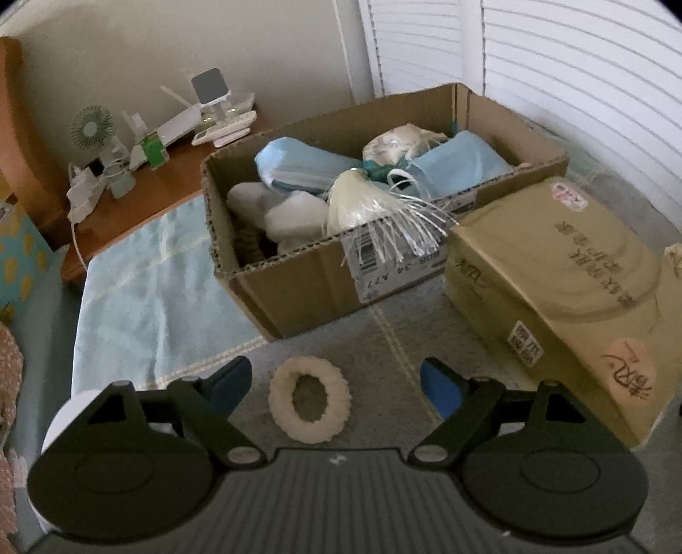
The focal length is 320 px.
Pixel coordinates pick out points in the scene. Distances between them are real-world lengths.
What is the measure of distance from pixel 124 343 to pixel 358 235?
0.682ft

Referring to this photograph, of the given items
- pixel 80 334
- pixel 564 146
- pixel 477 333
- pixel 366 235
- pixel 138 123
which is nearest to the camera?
pixel 366 235

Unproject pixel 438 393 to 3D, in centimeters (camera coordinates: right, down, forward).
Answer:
(3.9, 4.2, 11.5)

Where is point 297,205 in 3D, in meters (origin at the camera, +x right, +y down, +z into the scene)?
(-0.024, -0.047, 0.182)

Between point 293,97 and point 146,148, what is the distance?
16.90 inches

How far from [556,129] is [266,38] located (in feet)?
2.27

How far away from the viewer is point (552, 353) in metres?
0.10

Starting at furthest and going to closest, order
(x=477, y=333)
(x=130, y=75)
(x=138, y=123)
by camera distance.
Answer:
(x=130, y=75) > (x=138, y=123) > (x=477, y=333)

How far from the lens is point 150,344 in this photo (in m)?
0.21

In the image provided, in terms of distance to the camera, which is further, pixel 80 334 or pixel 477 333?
pixel 80 334

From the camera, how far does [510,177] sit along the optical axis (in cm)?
14.6

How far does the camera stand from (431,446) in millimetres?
63

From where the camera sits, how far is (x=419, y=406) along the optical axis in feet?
0.49

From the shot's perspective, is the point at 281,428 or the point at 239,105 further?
the point at 239,105

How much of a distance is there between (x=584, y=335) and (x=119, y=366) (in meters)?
0.29

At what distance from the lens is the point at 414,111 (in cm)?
23.6

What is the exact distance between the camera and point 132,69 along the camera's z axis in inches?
20.05

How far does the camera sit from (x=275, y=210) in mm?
187

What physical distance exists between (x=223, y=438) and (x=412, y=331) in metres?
0.13

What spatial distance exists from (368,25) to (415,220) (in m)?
0.79

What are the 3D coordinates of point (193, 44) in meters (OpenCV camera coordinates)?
(-0.348, -0.582, 0.539)

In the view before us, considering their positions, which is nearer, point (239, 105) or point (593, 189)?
point (593, 189)

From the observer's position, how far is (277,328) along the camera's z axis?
0.17 meters
